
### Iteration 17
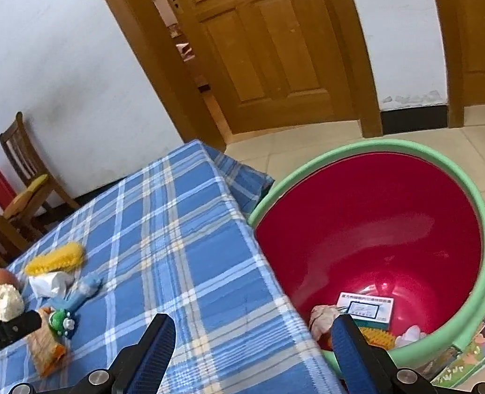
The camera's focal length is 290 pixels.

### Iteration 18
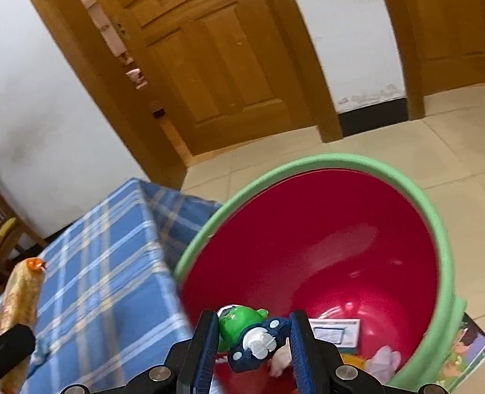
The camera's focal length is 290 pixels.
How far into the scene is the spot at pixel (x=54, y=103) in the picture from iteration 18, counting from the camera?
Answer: 1197 millimetres
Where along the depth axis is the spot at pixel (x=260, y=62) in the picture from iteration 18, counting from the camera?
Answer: 1336 millimetres
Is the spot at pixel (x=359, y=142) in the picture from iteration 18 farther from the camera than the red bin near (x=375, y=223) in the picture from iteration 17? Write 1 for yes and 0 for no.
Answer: 1
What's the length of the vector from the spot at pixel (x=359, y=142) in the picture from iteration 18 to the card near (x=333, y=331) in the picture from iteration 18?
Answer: 1052 millimetres
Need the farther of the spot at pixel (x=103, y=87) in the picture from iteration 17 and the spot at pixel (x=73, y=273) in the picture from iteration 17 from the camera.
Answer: the spot at pixel (x=103, y=87) in the picture from iteration 17
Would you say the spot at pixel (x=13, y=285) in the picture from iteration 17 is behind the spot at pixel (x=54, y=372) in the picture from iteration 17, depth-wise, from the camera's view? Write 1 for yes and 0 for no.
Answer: 1
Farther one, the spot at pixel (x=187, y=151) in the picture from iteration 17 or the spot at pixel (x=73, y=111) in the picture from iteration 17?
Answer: the spot at pixel (x=73, y=111) in the picture from iteration 17
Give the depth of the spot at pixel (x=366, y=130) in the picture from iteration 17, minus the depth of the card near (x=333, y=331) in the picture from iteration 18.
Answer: 924 millimetres
